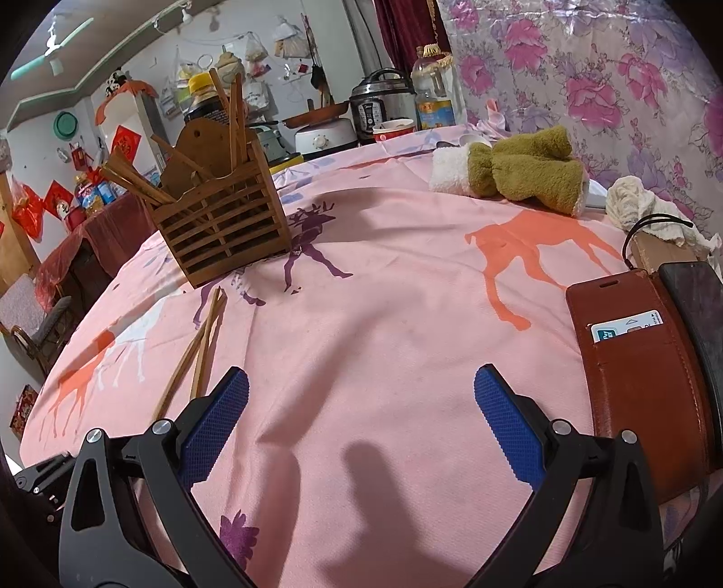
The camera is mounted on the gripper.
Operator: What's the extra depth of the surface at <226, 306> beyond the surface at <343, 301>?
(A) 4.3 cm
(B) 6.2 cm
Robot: A
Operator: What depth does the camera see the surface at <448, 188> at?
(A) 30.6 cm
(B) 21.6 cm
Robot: A
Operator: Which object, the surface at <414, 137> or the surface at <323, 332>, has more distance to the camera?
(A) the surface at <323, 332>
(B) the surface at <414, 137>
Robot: B
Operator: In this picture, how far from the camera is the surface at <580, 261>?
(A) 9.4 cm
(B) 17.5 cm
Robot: B
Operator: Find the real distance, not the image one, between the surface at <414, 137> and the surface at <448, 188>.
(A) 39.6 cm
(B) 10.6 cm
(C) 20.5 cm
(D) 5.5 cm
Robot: A
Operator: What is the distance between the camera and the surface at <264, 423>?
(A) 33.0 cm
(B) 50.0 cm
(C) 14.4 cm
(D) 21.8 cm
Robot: C
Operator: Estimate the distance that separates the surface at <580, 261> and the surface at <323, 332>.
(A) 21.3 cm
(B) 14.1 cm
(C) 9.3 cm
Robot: A
